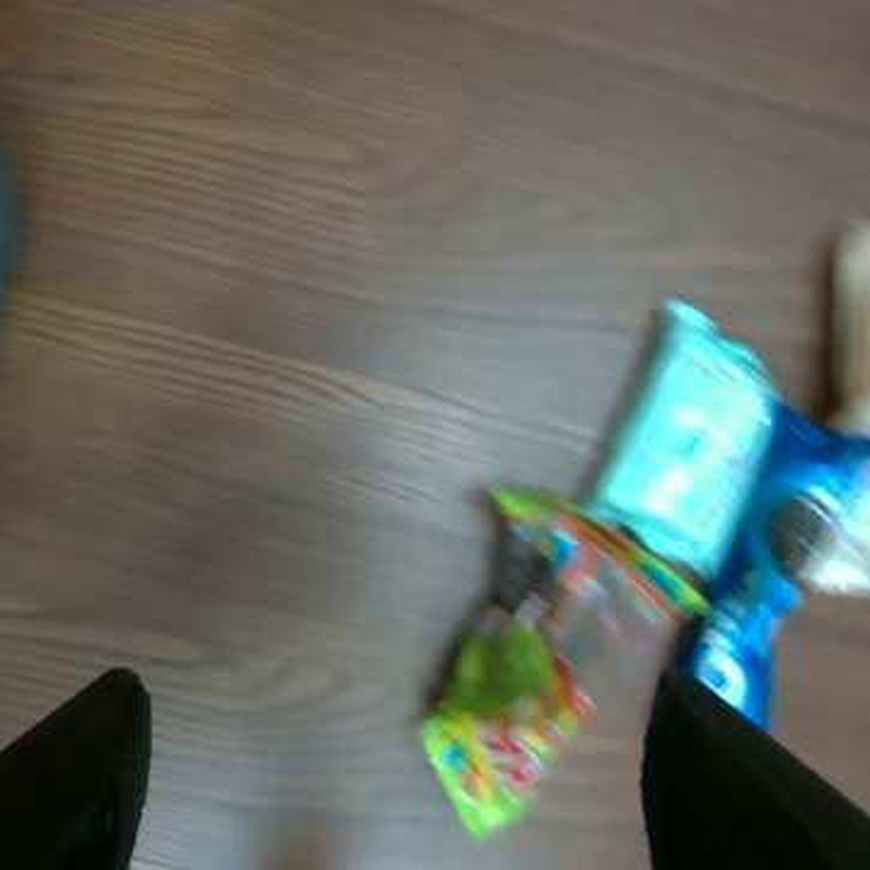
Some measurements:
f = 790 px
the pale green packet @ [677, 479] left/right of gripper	Right.
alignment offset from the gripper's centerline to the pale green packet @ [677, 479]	Right by 15.2cm, down by 12.8cm.
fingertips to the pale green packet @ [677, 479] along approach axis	28.8cm.
